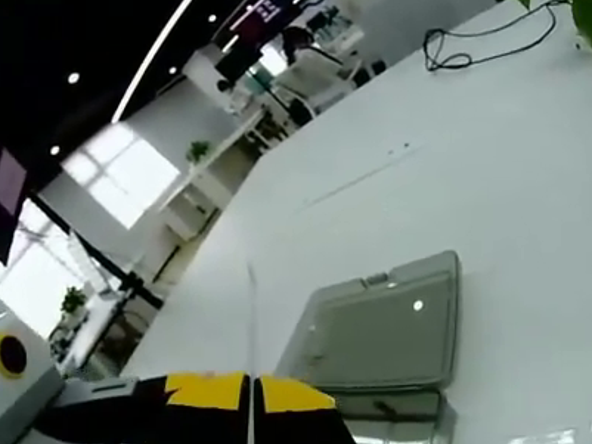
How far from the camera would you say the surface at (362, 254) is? 0.373 m
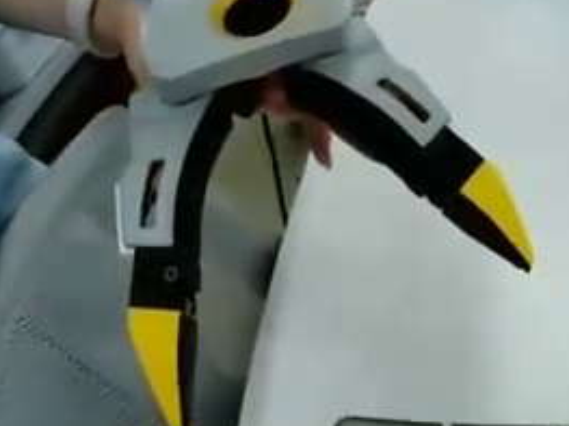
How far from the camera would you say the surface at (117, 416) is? 0.251 m
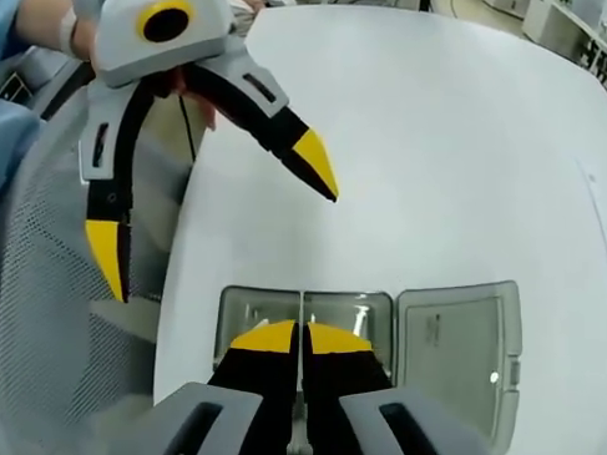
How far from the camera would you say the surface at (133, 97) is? 0.115 m
